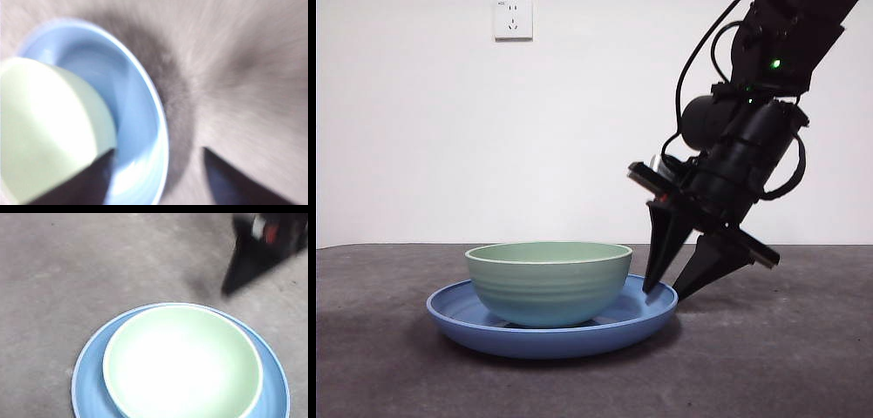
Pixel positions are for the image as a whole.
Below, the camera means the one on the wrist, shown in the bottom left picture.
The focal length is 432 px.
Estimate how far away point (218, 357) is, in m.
0.435
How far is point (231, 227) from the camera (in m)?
0.588
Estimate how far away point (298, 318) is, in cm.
49.9
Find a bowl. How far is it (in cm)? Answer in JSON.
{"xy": [183, 368], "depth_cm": 43.5}
